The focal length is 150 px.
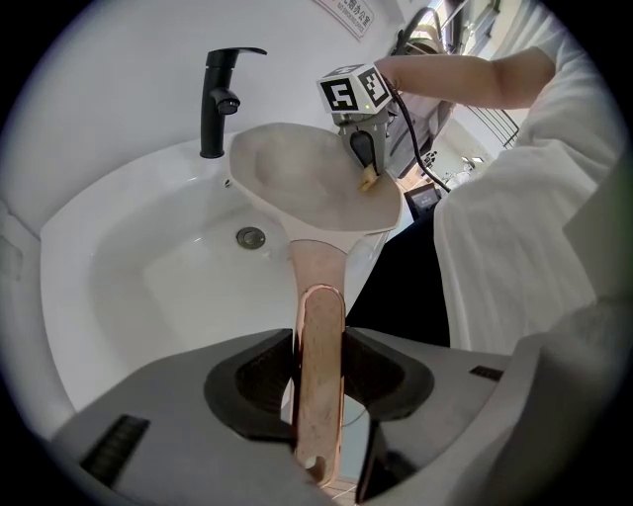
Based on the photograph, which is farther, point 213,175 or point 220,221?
point 220,221

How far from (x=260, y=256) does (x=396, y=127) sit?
2.813ft

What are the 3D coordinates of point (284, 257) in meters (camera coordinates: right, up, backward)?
(-0.069, -0.006, -0.312)

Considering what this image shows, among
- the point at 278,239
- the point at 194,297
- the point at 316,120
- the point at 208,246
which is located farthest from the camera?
the point at 316,120

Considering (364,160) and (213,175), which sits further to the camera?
(364,160)

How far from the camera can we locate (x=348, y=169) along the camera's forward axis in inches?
11.20

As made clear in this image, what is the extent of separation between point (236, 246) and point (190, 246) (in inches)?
3.58

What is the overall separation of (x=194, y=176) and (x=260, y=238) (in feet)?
0.581

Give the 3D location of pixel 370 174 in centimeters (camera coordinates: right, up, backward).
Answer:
(10.5, 15.8, -26.3)

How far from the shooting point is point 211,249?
0.255 metres

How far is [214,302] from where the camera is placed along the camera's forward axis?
21.4cm

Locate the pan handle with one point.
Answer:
[321, 295]

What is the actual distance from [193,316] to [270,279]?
0.149 m

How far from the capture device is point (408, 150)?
60.3cm

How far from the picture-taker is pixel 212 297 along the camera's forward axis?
0.216 metres

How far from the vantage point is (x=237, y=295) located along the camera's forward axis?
238 mm

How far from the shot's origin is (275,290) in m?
0.268

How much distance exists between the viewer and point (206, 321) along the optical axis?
0.194 metres
